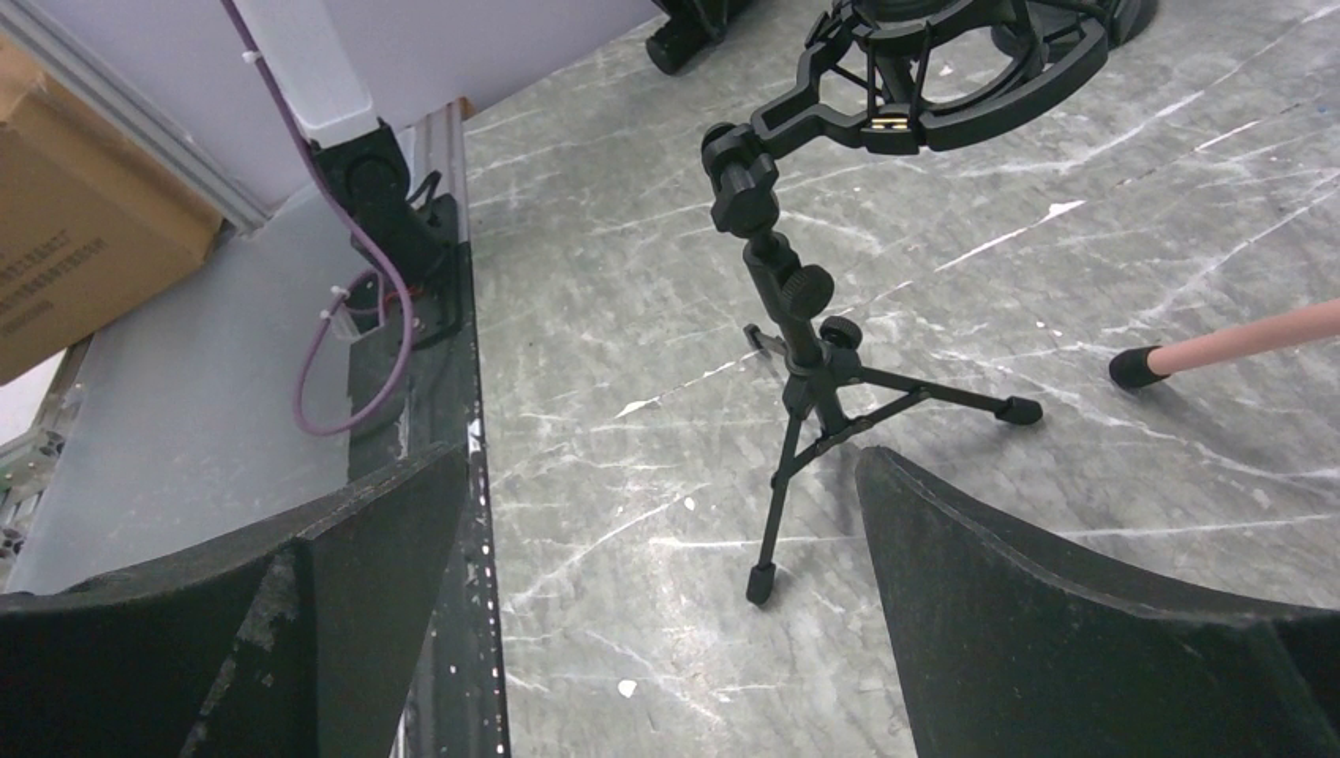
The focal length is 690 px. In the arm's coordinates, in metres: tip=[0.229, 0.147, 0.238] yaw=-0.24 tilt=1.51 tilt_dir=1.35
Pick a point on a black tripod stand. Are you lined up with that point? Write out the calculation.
Black tripod stand: at (904, 125)
Where the gripper would land if lowered straight down: (847, 686)
Error right in the image ~ 0.071 m
Error up in the image ~ 0.103 m
Image right, in the arm's axes = (cos(yaw), sin(yaw)) = (cos(-0.24), sin(-0.24)) = (0.971, -0.238)
Image up, in the arm's axes = (-sin(yaw), cos(yaw)) = (0.238, 0.971)
Move = error right * image right + error up * image up = 0.071 * (0.971, -0.238) + 0.103 * (0.238, 0.971) = (0.093, 0.083) m
Target = tip + move = (0.229, 0.147) + (0.093, 0.083) = (0.322, 0.230) m
Distance to move = sqrt(0.093**2 + 0.083**2) = 0.125 m
Lined up (within 0.02 m)? 0.125 >= 0.02, so no
